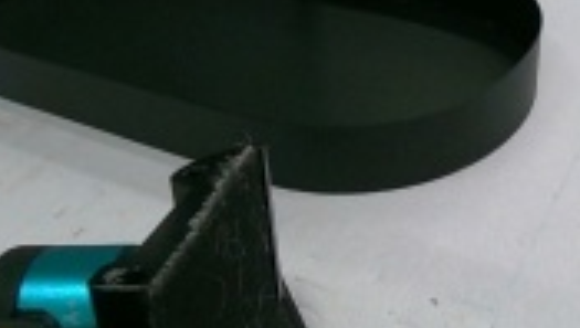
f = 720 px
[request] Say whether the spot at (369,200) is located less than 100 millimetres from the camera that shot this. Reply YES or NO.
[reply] NO.
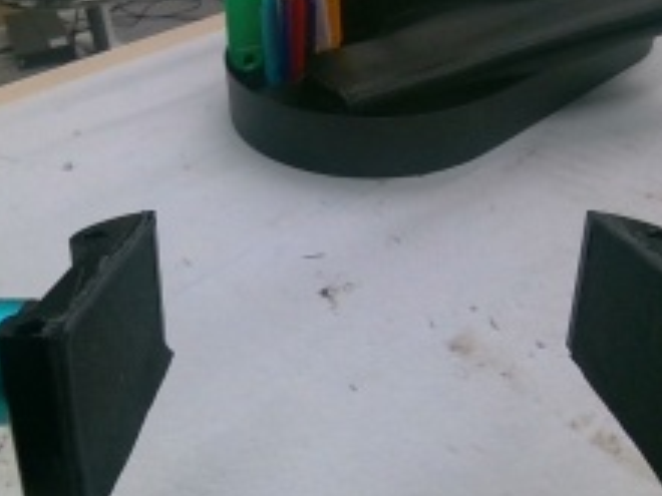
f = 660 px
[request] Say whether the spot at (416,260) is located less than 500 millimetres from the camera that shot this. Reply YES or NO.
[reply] YES.
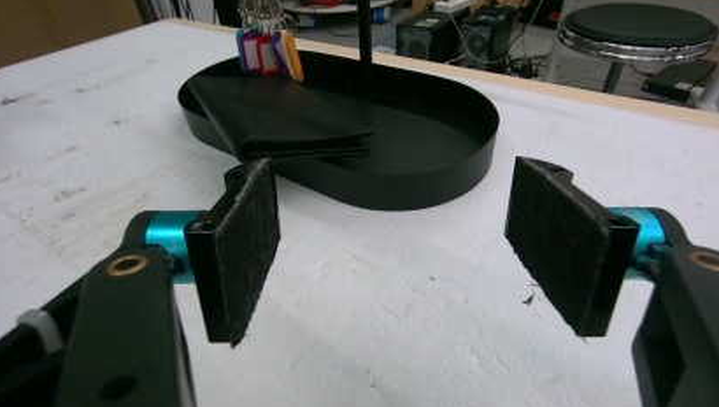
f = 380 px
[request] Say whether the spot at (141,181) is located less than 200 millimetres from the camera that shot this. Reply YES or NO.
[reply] NO.
